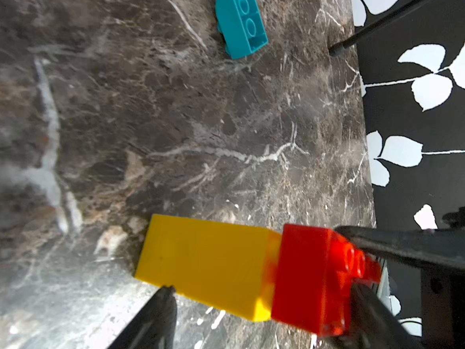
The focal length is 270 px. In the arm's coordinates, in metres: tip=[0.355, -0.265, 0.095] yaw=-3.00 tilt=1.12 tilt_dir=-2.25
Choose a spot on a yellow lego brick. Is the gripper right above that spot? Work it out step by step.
Yellow lego brick: pixel (210, 258)
Going straight down, the gripper lands at: (231, 289)
Gap right in the picture ≈ 0.003 m
Gap up in the picture ≈ 0.009 m
Picture right, in the arm's axes = (cos(yaw), sin(yaw)) = (cos(-3.00), sin(-3.00)) = (-0.990, -0.141)
Picture up, in the arm's axes = (-sin(yaw), cos(yaw)) = (0.141, -0.990)
Move = gap right × picture right + gap up × picture up = 0.003 × (-0.990, -0.141) + 0.009 × (0.141, -0.990) = (-0.002, -0.009) m
Goal = tip + move = (0.355, -0.265) + (-0.002, -0.009) = (0.353, -0.274) m
Length of the move = √((-0.002)² + (-0.009)²) = 0.009 m
Lined up (within 0.02 m)? 0.009 < 0.02, so yes
